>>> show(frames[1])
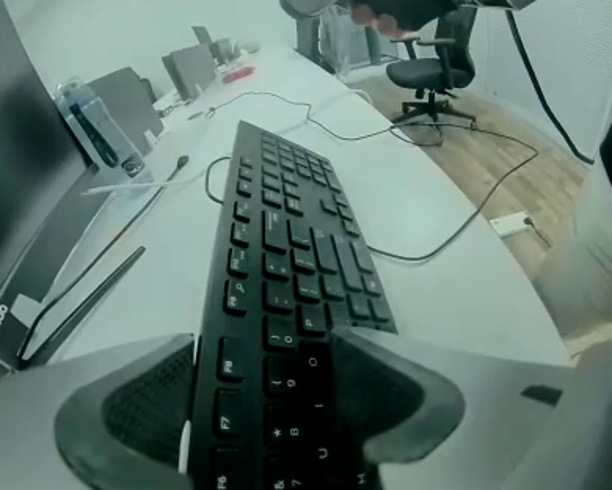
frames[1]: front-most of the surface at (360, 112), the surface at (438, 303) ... The surface at (438, 303).
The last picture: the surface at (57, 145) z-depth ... 8.0 inches.
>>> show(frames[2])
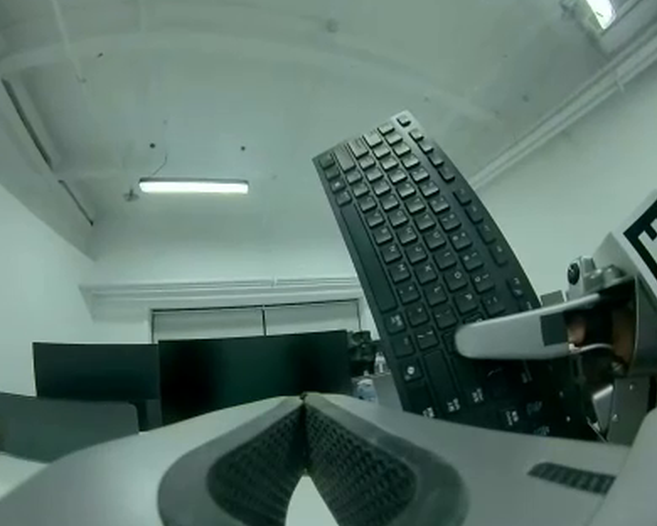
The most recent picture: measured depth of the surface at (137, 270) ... 122.4 inches.
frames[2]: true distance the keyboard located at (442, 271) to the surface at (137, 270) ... 161.6 inches.
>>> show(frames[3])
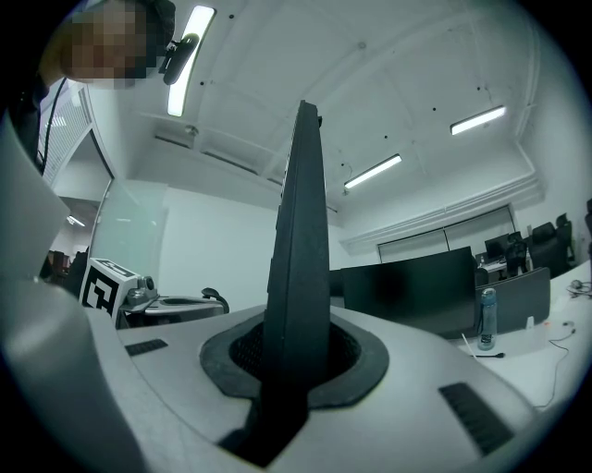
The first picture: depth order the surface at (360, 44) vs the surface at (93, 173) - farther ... The surface at (360, 44).
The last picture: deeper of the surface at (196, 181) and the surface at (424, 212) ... The surface at (424, 212).
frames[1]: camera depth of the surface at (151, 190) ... 14.4 inches.
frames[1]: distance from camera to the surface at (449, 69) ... 49.2 inches.
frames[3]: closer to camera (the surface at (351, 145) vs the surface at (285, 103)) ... The surface at (285, 103).
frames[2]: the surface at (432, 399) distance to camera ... 6.6 inches.
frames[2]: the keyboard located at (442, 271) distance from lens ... 7.6 inches.
